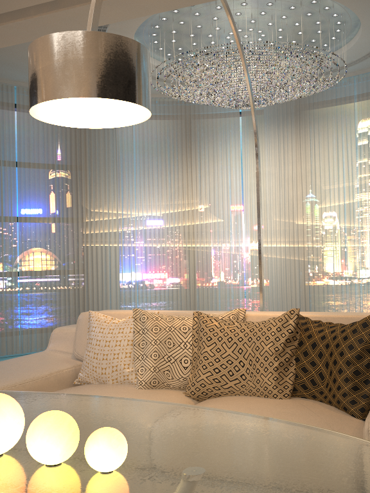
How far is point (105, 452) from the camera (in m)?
1.166
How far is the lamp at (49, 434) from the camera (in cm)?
126.6
